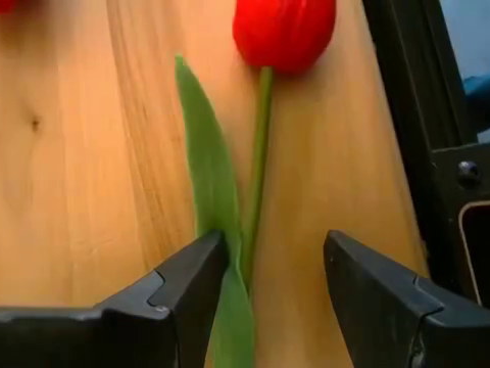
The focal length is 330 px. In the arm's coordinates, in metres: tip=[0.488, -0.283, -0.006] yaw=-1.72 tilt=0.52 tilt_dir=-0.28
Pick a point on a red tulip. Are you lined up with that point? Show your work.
Red tulip: pixel (283, 27)
Spot straight below the gripper: (265, 245)
Error right in the picture ≈ 0.003 m
Error up in the picture ≈ 0.063 m
Picture right, in the arm's axes = (cos(yaw), sin(yaw)) = (cos(-1.72), sin(-1.72)) = (-0.149, -0.989)
Picture up, in the arm's axes = (-sin(yaw), cos(yaw)) = (0.989, -0.149)
Move = error right * picture right + error up * picture up = 0.003 * (-0.149, -0.989) + 0.063 * (0.989, -0.149) = (0.062, -0.012) m
Goal = tip + move = (0.488, -0.283) + (0.062, -0.012) = (0.550, -0.295) m
Length of the move = sqrt(0.062^2 + (-0.012)^2) = 0.063 m
Lined up (within 0.02 m)? 0.063 >= 0.02, so no
